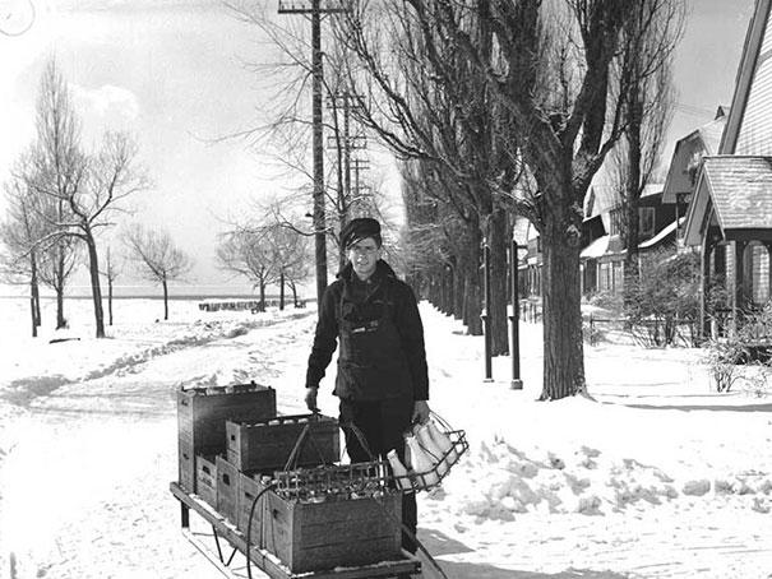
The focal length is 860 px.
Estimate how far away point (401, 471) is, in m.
4.586
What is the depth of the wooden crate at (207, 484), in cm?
549.6
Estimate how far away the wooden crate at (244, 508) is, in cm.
462.3
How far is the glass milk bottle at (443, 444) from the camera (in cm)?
473.4
